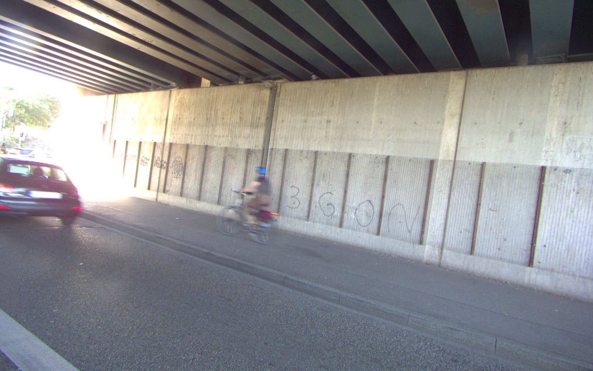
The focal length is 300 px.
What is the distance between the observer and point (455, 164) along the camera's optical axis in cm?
708

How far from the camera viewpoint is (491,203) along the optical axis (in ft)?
21.8

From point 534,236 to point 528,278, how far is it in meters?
0.85

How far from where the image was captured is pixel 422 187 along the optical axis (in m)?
7.41

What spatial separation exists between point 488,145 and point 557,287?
10.1ft

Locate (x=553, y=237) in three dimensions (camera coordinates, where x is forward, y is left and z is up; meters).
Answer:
(6.12, -5.13, -0.85)

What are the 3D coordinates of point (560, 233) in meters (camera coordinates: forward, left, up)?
(6.08, -5.24, -0.76)

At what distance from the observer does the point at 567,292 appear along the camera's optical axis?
234 inches

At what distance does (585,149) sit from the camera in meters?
5.93

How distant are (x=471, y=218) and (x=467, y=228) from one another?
252mm

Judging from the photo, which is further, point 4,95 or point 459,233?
point 4,95

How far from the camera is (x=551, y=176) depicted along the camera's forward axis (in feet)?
20.2

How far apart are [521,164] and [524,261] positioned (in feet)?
6.33

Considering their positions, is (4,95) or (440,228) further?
(4,95)

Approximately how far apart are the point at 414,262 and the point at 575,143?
153 inches

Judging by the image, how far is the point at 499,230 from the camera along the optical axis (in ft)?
21.6

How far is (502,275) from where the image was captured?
649cm

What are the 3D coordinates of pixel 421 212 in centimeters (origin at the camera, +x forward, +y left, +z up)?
(739, -300, -44)

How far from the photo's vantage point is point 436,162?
7.27 meters

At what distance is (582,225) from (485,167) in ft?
6.48

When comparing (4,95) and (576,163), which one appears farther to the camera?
(4,95)
